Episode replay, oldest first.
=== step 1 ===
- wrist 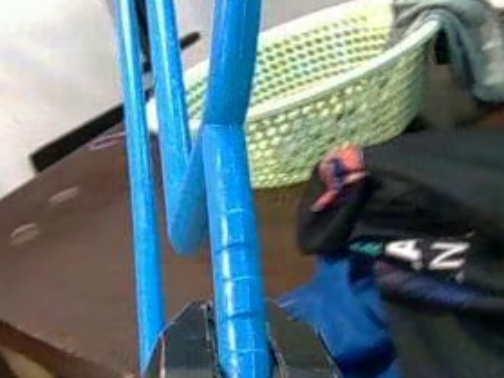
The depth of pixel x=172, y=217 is 125 millimetres.
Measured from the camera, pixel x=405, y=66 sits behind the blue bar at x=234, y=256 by 526 millimetres.
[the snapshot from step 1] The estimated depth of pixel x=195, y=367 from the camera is 84 millimetres.
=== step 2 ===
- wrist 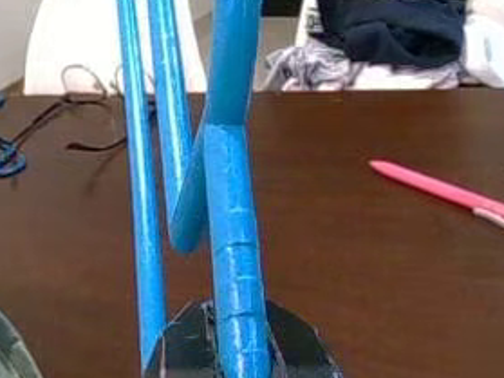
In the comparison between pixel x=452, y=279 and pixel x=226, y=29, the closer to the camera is pixel x=226, y=29.
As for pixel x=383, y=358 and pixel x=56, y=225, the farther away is pixel x=56, y=225.
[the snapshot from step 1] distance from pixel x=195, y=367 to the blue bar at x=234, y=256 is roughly 16 millimetres
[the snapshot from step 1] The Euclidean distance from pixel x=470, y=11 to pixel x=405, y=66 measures 78 millimetres.
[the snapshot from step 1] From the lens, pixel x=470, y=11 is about 642 millimetres away.
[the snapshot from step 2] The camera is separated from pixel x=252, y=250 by 91 millimetres.
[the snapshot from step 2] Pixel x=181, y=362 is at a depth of 86 millimetres.
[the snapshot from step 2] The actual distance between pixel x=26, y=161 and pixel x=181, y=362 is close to 630 millimetres.
